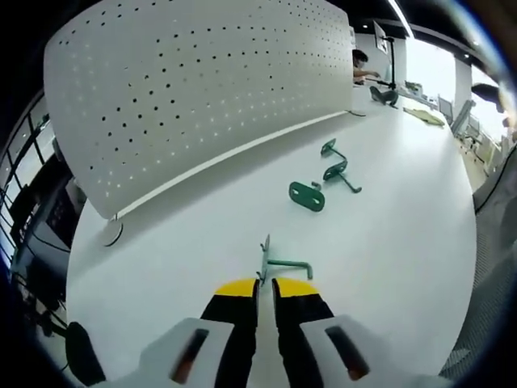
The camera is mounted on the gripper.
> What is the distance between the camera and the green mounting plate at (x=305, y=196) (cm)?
17.9 centimeters.
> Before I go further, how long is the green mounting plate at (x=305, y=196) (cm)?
4.3 centimeters.
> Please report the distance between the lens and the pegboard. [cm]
16.5 centimeters.
